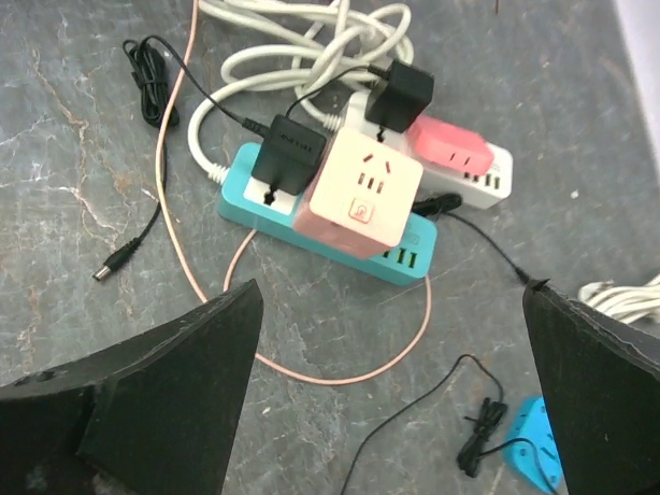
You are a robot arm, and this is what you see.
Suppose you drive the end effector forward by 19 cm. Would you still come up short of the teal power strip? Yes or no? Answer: No
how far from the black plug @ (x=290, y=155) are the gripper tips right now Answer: 15.8 cm
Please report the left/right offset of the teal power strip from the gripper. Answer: 0.4 cm to the right
